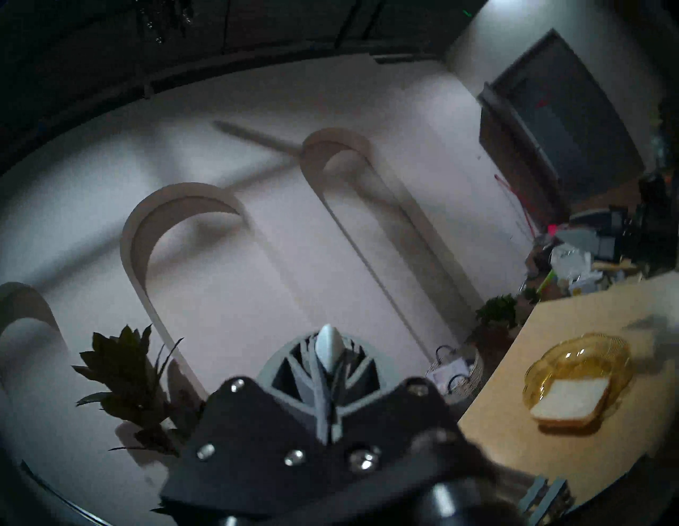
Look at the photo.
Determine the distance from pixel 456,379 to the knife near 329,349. 149.8 centimetres
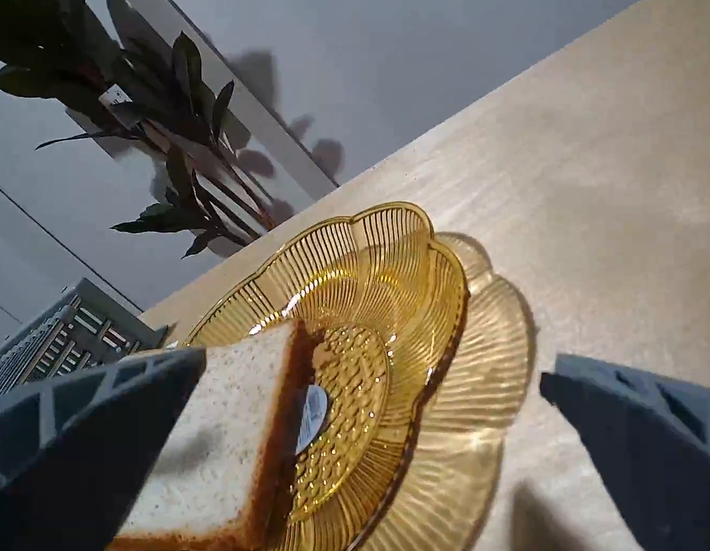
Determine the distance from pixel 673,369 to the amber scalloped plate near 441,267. 10.9 centimetres
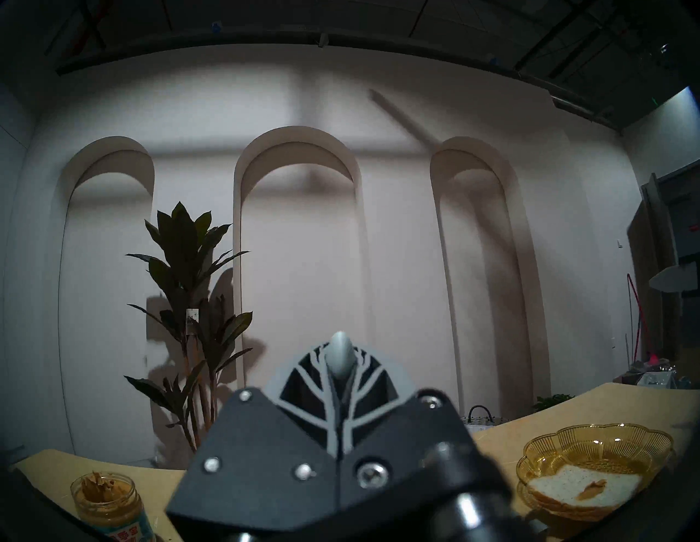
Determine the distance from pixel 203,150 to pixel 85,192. 96.1 centimetres
